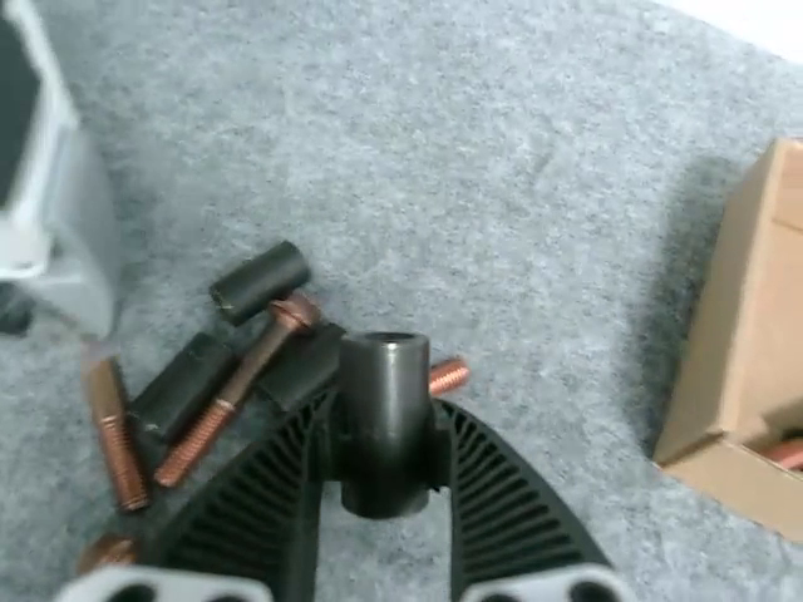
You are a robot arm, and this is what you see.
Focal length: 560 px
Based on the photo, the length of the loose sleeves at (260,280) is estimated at 3 cm.
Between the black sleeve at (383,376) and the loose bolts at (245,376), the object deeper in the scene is the loose bolts.
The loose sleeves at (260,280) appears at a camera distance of 20 cm.
